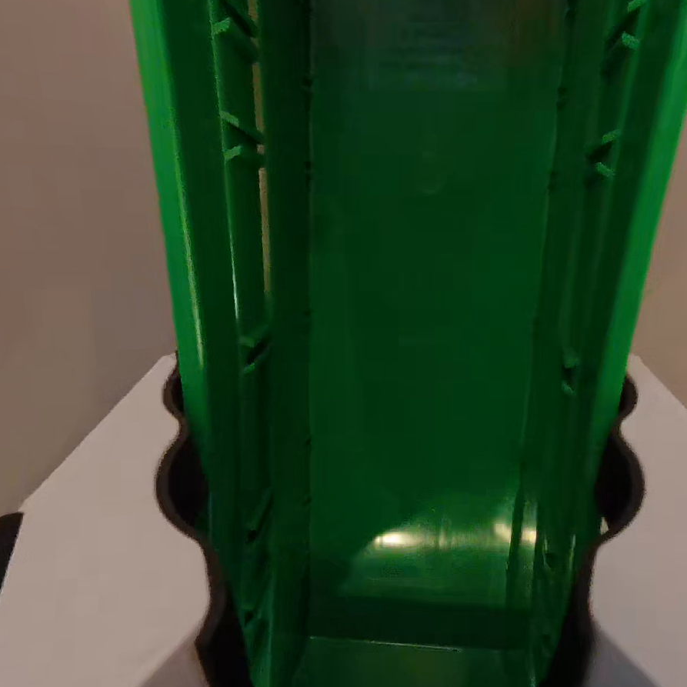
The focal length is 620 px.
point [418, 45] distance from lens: 6.9 in
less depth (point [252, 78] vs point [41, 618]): point [41, 618]
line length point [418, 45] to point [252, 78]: 2.2 in
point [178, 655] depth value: 2.6 in
